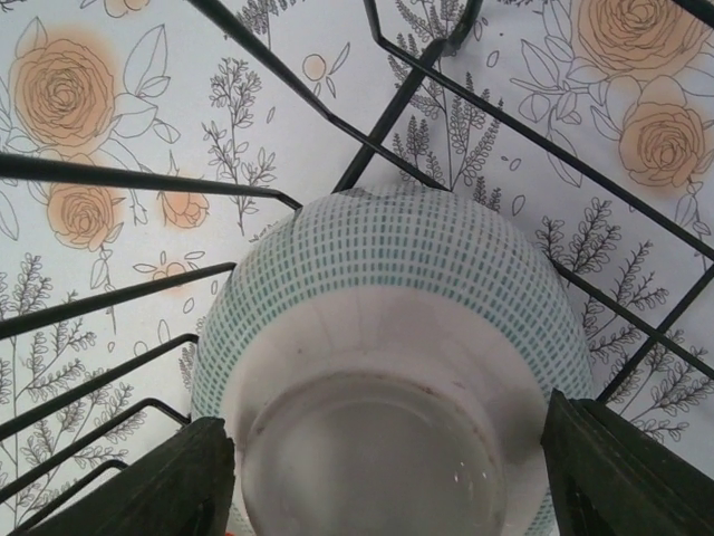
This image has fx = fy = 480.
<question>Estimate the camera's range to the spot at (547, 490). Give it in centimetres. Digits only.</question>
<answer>9.7</answer>
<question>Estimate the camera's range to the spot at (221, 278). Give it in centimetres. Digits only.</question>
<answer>17.4</answer>
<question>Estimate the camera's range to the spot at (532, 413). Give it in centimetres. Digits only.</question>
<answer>9.5</answer>
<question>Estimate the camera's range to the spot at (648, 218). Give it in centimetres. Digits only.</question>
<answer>15.1</answer>
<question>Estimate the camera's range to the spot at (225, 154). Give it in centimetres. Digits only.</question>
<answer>16.8</answer>
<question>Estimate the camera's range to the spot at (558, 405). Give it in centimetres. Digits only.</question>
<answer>8.8</answer>
